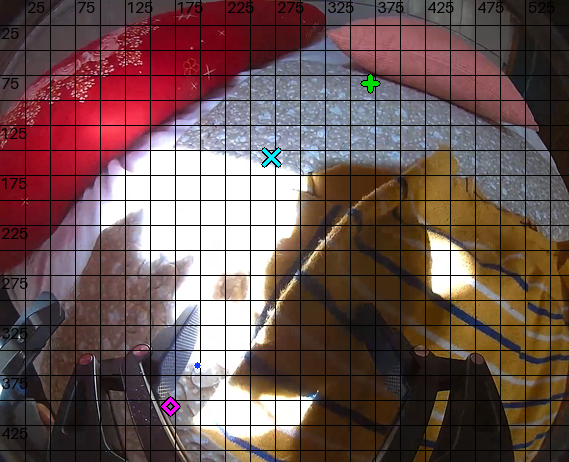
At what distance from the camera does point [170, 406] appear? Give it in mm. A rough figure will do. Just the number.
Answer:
109
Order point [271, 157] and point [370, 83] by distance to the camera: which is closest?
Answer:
point [271, 157]
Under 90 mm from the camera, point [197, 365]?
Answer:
No.
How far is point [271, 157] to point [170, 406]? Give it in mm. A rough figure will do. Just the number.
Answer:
236
